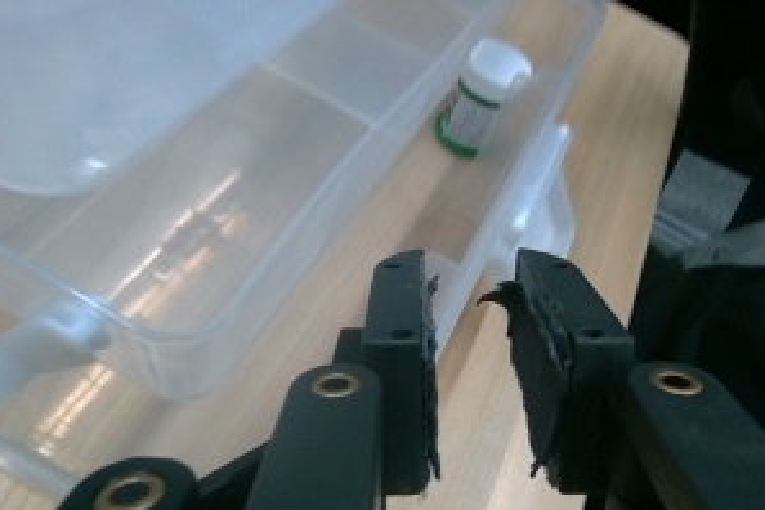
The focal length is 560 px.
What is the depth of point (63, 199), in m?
0.255
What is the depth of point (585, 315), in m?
0.085
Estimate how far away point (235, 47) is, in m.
0.331
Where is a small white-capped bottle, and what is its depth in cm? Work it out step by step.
Pixel: (495, 65)
Edges: (445, 143), (511, 47)
Span in the image = √((511 - 445)² + (143 - 47)²) = 116 px
Physical span ≈ 6.4 cm
Distance = focal length × physical span / span in the image = 560 × 6.4 / 116 = 30.9 cm
